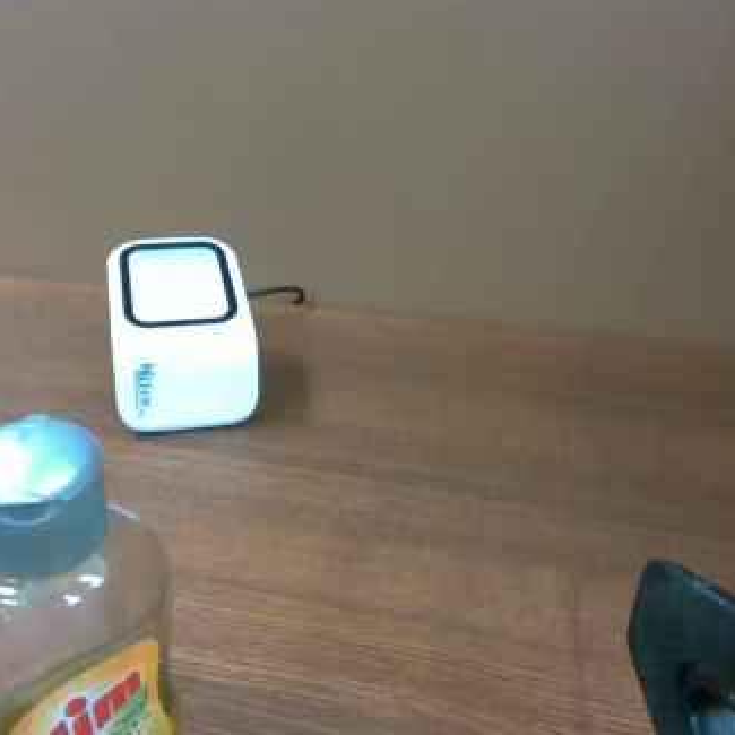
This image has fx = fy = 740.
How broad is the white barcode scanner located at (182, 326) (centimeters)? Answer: 9.0 cm.
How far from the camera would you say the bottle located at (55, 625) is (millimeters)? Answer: 170 mm.
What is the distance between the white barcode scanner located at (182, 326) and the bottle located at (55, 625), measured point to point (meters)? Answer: 0.303 m.
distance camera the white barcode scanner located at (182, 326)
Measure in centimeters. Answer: 46.4 cm.
